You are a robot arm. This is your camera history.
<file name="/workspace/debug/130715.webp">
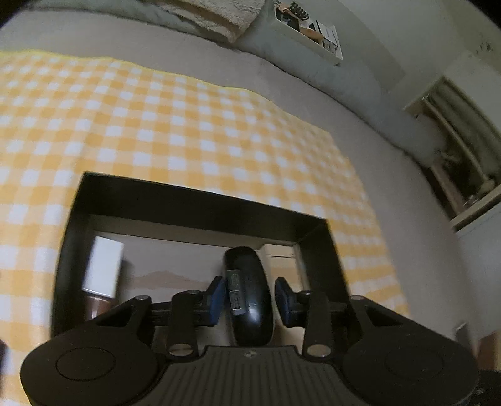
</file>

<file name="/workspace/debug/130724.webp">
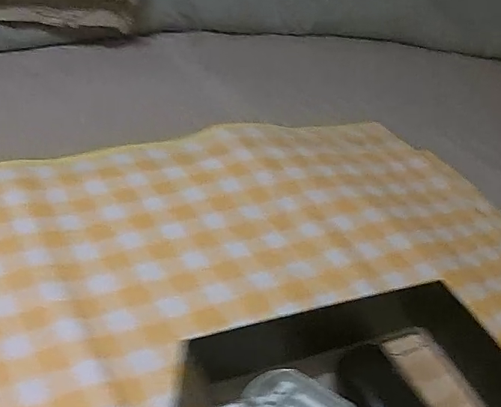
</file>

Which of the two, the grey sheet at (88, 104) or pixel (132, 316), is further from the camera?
The grey sheet at (88, 104)
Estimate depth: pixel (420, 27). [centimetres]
115.4cm
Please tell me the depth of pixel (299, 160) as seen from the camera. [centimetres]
60.2cm
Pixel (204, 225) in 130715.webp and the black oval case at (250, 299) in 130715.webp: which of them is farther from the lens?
Pixel (204, 225) in 130715.webp
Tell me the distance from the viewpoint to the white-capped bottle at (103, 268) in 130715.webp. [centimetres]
12.5cm
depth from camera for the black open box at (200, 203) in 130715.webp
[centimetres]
16.2cm
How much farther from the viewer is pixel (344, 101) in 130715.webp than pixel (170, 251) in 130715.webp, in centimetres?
61.4cm
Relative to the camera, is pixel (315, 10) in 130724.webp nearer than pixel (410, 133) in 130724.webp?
No
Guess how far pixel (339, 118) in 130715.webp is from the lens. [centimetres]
67.8cm
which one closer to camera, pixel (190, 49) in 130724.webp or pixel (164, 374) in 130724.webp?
Pixel (164, 374) in 130724.webp
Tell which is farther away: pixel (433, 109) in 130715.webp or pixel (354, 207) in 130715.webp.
Pixel (433, 109) in 130715.webp
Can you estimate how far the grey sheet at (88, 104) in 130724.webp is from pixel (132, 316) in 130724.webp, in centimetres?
35.3cm
